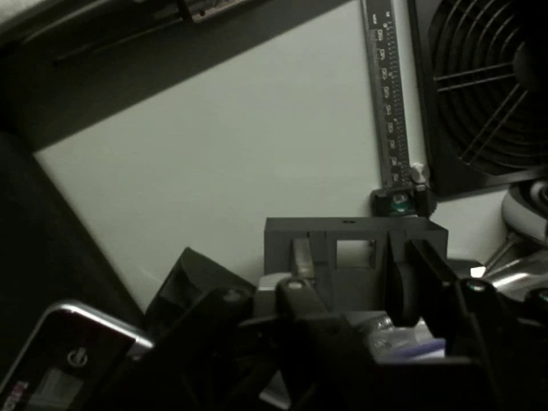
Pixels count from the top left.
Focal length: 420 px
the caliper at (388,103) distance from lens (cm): 23.3
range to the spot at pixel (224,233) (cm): 26.4
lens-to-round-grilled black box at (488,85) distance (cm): 22.3
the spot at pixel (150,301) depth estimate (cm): 27.9
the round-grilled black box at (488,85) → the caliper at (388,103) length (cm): 5.3
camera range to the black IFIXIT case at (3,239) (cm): 24.0
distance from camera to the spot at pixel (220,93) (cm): 23.9
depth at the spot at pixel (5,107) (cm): 24.5
